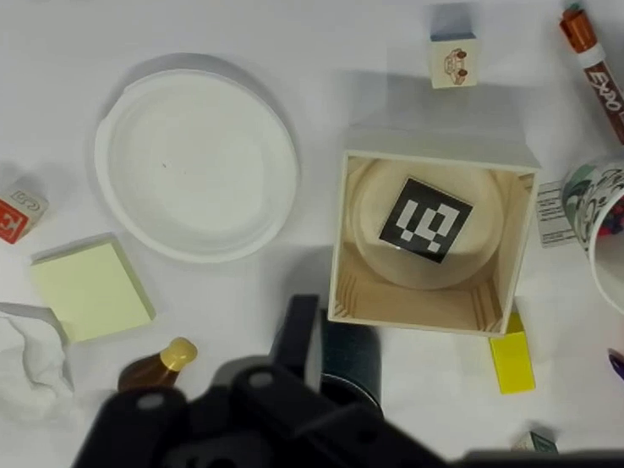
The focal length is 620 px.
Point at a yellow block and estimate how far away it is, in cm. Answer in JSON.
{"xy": [509, 349], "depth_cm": 51.0}
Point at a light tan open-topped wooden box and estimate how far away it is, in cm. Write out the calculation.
Position in the image: (464, 305)
Endpoints: (424, 328), (443, 134)
Span in the image = √((443 - 424)² + (328 - 134)²) = 195 px
True span ≈ 14.6 cm
Depth = focal length × true span / span in the image = 620 × 14.6 / 195 = 46.4 cm
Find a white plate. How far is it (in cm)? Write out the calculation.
Position in the image: (194, 146)
Endpoints: (113, 106), (280, 228)
Span in the image = √((280 - 113)² + (228 - 106)²) = 207 px
True span ≈ 14.8 cm
Depth = focal length × true span / span in the image = 620 × 14.8 / 207 = 44.3 cm
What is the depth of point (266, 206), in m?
0.480
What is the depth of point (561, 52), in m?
0.430
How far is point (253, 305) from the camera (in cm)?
52.7
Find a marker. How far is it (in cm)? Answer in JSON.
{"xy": [577, 28], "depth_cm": 40.8}
